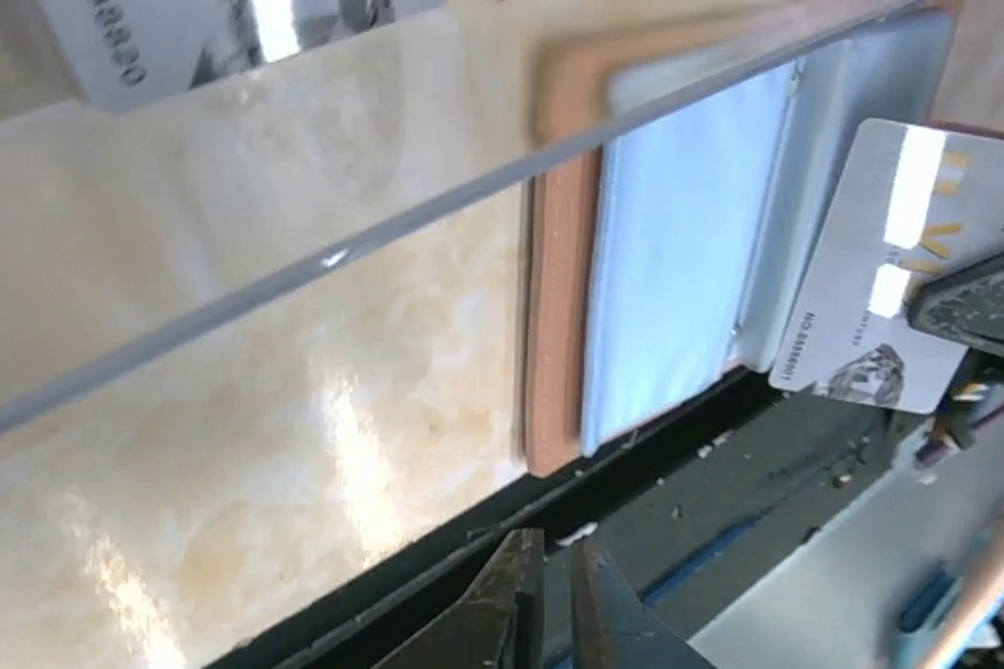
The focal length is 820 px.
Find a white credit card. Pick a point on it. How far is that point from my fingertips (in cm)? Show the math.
Where the fingertips would meet: at (552, 558), depth: about 14.9 cm
White credit card: at (940, 196), depth: about 22.0 cm
Ahead = object depth - fingertip depth = 22.0 - 14.9 = 7.1 cm
Right of the fingertips: about 10.6 cm
Down from the fingertips: about -8.9 cm
Total distance = sqrt(ahead^2 + right^2 + down^2) = sqrt(7.1^2 + 10.6^2 + (-8.9)^2) = 15.6 cm
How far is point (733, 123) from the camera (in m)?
0.192
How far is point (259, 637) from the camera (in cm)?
19.1
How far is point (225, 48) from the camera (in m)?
0.104
